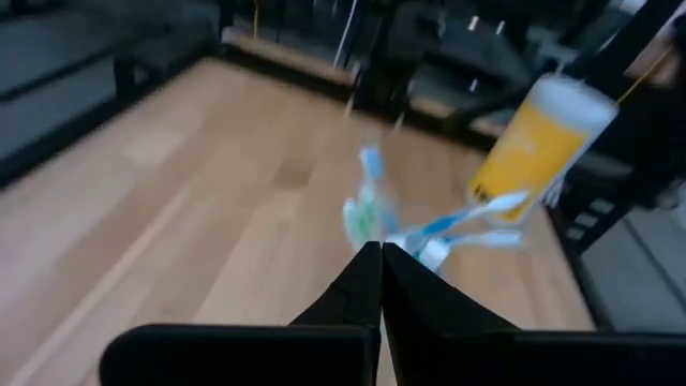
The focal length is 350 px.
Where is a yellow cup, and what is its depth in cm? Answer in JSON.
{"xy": [565, 114], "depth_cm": 43.3}
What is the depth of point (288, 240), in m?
0.42
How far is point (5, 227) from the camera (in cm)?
32.9
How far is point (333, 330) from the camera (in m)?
0.04
